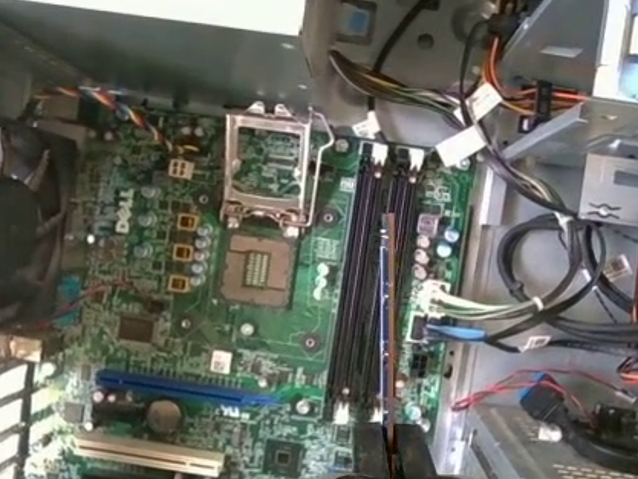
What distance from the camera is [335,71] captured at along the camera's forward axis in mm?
363

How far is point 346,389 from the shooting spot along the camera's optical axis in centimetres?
35.0

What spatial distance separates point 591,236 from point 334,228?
147 millimetres

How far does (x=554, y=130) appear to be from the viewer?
25.0 cm

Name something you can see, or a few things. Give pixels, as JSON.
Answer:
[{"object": "ram", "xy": [387, 326]}]

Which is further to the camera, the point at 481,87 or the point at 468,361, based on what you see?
the point at 468,361

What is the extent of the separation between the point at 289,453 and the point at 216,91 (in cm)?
21.2

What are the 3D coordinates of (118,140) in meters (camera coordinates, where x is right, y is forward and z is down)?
(-0.119, 0.365, -0.059)

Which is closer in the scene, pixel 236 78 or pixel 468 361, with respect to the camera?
pixel 236 78

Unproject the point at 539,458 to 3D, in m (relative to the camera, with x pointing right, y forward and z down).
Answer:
(0.103, 0.275, 0.102)

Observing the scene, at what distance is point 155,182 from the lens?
0.361 m

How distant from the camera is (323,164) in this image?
0.357 metres

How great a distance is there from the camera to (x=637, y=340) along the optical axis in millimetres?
296

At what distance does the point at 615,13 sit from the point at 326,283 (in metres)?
0.208

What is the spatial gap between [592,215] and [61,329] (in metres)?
0.310

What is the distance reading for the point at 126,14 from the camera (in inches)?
8.79

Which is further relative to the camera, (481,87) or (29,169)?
(481,87)

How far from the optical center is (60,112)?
0.341 metres
